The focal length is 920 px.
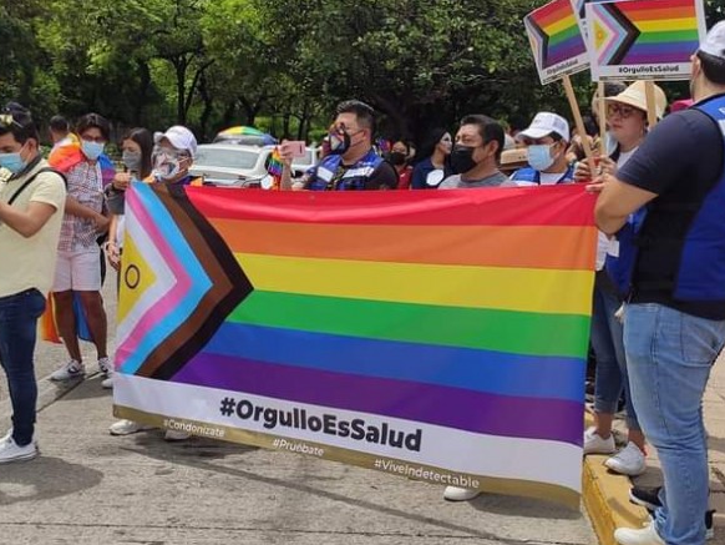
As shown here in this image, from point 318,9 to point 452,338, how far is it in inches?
680

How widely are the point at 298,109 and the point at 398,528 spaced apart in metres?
45.0

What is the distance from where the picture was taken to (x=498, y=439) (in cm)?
394

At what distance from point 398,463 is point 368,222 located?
3.64ft

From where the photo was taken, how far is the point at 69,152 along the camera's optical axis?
6287mm

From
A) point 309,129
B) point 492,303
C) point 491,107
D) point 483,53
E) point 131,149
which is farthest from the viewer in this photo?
point 309,129

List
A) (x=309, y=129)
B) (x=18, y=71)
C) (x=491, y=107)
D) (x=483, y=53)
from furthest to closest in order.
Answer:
1. (x=309, y=129)
2. (x=18, y=71)
3. (x=491, y=107)
4. (x=483, y=53)

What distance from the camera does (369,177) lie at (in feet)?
16.8

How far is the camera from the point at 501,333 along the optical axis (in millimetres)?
3940

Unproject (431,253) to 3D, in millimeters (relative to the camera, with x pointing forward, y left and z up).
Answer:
(4116, -307, 83)

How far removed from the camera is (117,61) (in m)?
35.6

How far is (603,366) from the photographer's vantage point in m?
4.83

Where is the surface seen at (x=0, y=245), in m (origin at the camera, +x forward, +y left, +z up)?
(4.65, 1.86, 0.14)

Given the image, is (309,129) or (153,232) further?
(309,129)

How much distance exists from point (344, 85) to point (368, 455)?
19054 mm

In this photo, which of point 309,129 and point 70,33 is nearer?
point 70,33

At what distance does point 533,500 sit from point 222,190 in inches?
87.4

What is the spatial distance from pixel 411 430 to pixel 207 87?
37.3 metres

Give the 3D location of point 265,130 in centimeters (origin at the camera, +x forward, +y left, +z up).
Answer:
(5335, 563, 828)

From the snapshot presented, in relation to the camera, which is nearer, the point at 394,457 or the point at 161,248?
the point at 394,457

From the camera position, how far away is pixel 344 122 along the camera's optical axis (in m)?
5.20

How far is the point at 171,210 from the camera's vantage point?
490 centimetres

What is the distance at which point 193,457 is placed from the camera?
498cm
